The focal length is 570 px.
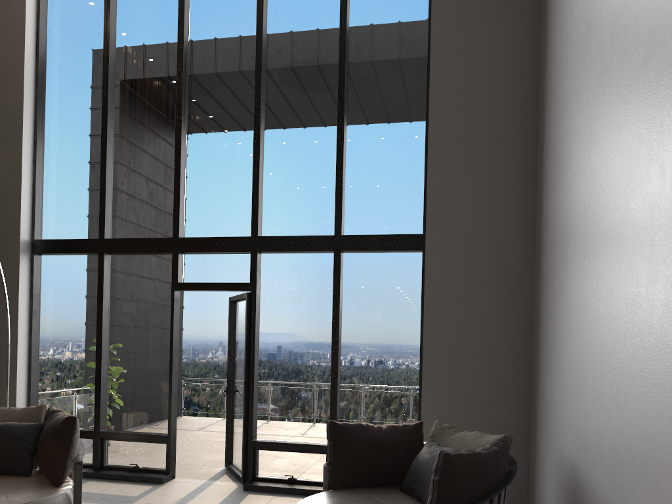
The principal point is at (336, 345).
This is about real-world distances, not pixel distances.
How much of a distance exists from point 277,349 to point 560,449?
3036 millimetres

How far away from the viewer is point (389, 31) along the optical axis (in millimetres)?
5604

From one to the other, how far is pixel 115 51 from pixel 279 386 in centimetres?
405

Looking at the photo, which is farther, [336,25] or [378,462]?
[336,25]

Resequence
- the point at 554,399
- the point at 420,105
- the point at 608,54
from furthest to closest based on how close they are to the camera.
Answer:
the point at 420,105
the point at 554,399
the point at 608,54

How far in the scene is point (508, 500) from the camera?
16.7 ft

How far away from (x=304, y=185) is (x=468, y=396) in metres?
2.63

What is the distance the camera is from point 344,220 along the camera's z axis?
5686 millimetres

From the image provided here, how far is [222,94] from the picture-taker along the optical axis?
5.95 m

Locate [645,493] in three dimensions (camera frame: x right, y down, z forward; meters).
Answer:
(1.09, 0.52, 2.03)

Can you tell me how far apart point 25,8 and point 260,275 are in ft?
12.6

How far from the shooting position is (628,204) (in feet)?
7.61

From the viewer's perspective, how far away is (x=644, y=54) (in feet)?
7.09

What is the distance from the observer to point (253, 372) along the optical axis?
5.76m

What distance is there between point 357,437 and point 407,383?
1482 mm

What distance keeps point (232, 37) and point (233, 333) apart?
311cm

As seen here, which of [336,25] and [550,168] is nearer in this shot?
[550,168]

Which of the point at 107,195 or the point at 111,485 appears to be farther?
the point at 107,195

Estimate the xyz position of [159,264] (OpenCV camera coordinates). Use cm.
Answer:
(-187, -86, 609)

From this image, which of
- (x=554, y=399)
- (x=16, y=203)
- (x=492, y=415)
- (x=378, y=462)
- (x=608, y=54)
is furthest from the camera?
(x=16, y=203)

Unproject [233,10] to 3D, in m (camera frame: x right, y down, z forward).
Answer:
(-1.06, -3.46, 5.93)

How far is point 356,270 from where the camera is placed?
223 inches

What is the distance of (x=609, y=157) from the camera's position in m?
2.63
